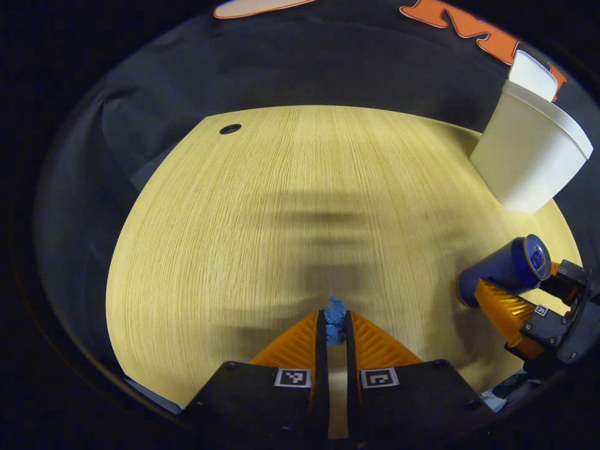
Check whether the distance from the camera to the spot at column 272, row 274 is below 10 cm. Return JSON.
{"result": false}
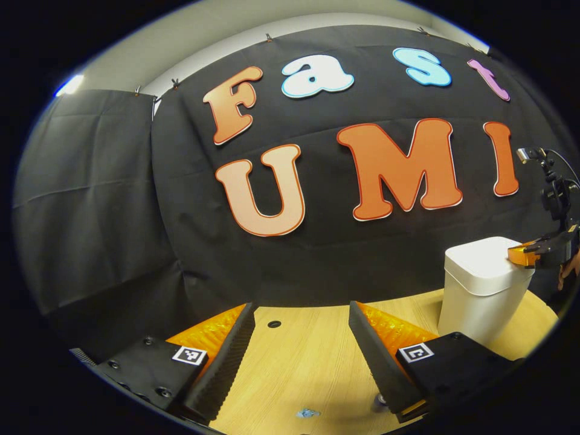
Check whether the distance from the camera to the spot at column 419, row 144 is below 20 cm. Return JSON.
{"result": false}
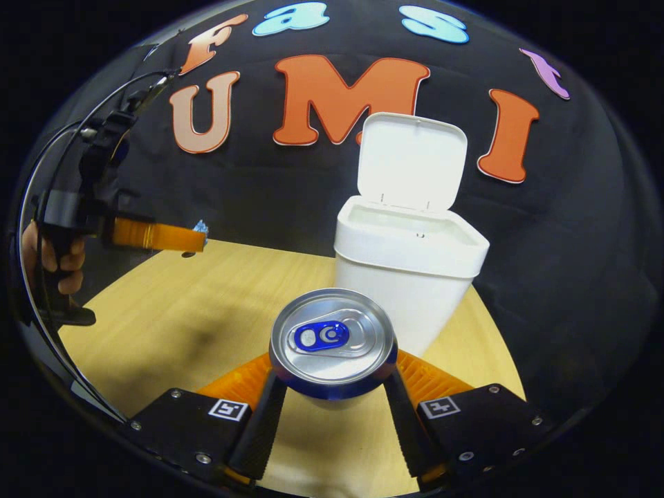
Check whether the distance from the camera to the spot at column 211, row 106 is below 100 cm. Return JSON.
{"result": true}
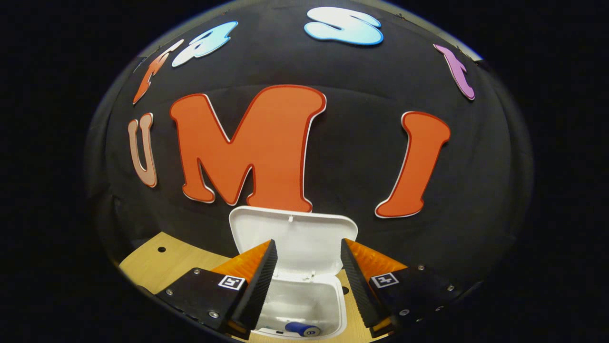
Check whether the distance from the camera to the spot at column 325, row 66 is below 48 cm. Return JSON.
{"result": true}
